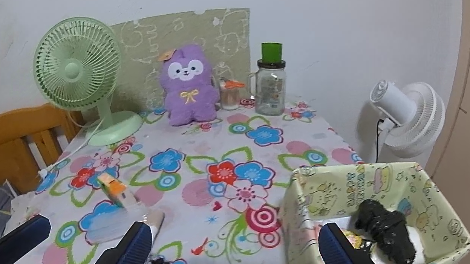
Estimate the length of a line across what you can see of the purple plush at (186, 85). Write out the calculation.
True size ~ 12.7 cm
Opposite edges: (163, 89), (212, 81)
Size in the image = sqrt((212 - 163)**2 + (89 - 81)**2) = 50 px
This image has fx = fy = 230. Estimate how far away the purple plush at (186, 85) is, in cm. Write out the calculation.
Depth = focal length * true size / size in the image = 230 * 12.7 / 50 = 58.4 cm
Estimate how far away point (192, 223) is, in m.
0.324
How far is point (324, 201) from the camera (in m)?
0.276
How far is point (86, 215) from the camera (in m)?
0.333
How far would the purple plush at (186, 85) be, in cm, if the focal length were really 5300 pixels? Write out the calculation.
Depth = focal length * true size / size in the image = 5300 * 12.7 / 50 = 1346.2 cm
